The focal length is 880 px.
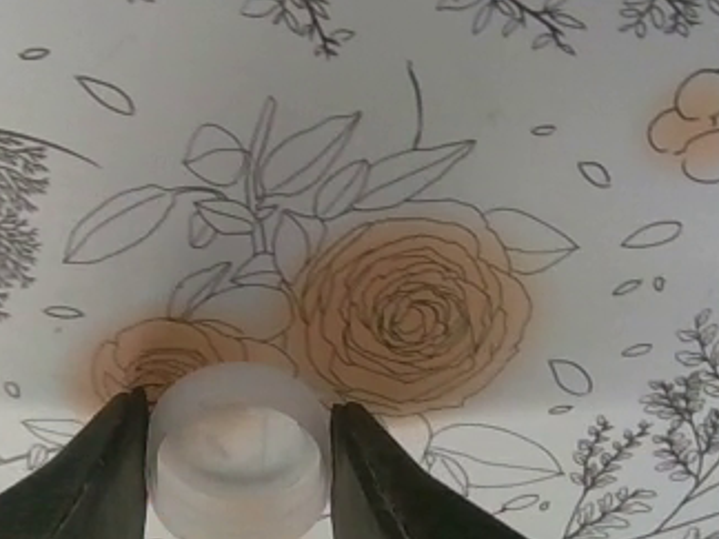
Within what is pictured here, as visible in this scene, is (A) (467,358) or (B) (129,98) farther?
(A) (467,358)

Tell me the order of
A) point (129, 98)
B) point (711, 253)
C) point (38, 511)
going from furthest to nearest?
point (711, 253) → point (129, 98) → point (38, 511)

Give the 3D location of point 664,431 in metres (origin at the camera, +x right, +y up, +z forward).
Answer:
(0.053, -0.029, 0.161)

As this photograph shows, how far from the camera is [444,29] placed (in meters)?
0.123

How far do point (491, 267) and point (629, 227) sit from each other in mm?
21

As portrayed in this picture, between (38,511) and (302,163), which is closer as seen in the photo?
(38,511)

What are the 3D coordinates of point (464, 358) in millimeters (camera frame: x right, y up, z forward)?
(17, -15, 149)

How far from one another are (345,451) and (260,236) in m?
0.036

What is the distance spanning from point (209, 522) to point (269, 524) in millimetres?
10

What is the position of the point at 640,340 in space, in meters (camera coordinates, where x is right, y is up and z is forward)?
(0.046, -0.012, 0.151)

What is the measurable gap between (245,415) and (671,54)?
0.082m

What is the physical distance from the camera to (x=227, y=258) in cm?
13.6

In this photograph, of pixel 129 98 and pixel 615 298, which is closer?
pixel 129 98

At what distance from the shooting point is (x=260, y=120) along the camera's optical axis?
126 millimetres

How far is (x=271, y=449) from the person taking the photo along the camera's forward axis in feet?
0.465

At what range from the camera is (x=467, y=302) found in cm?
14.4

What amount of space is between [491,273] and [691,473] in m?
0.059

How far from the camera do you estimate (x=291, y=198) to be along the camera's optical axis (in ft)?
0.434

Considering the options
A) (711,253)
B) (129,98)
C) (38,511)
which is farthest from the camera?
(711,253)

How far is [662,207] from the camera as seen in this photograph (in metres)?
0.139

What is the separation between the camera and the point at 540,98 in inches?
5.07

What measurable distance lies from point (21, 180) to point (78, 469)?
0.156ft

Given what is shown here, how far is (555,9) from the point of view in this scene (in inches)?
4.85
